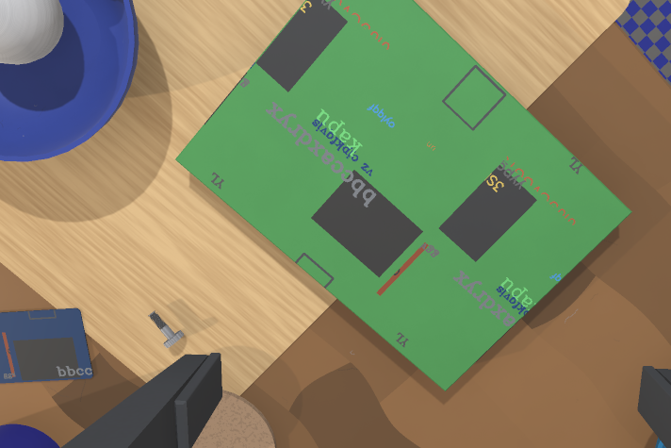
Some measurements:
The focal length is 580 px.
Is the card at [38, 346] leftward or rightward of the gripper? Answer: left
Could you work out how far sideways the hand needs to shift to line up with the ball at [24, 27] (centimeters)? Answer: 21.2 left
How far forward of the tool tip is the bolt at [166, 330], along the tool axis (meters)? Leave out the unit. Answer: 0.254
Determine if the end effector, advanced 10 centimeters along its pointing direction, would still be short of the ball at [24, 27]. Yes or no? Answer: Yes.
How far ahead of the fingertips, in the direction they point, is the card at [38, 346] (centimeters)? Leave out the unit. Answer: 26.4
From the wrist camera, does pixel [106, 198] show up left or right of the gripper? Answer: left
